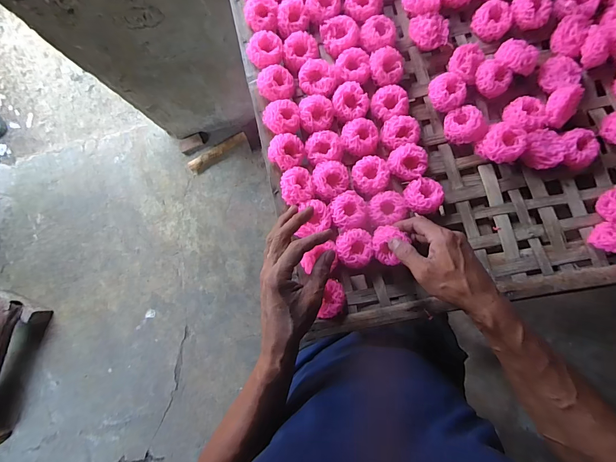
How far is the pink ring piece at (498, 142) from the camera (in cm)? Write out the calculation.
Endpoints: (516, 126), (491, 161)
True size ≈ 5.9 cm
Size in pixels = √((516 - 491)² + (161 - 126)²) = 43 px
Focal length ≈ 340 px
Depth = focal length × true size / size in pixels = 340 × 5.9 / 43 = 46.7 cm
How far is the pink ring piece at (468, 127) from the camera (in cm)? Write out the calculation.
Endpoints: (443, 124), (488, 124)
True size ≈ 6.4 cm
Size in pixels = 488 - 443 = 45 px
Depth = focal length × true size / size in pixels = 340 × 6.4 / 45 = 48.4 cm
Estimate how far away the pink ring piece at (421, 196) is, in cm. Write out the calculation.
Endpoints: (403, 196), (444, 196)
True size ≈ 5.8 cm
Size in pixels = 444 - 403 = 41 px
Depth = focal length × true size / size in pixels = 340 × 5.8 / 41 = 48.1 cm
